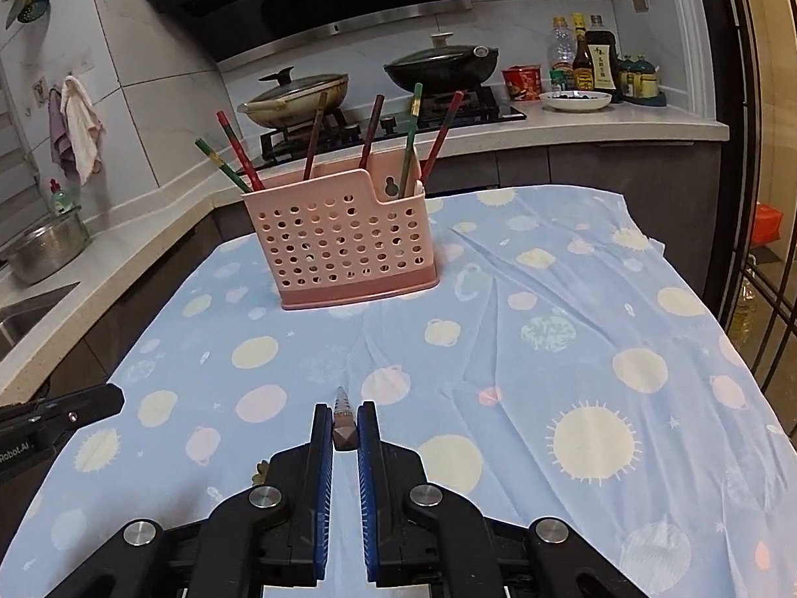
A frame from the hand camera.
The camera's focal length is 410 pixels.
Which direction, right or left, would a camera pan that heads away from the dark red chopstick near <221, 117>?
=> Right
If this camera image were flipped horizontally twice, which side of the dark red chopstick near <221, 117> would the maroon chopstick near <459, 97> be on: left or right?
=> Right
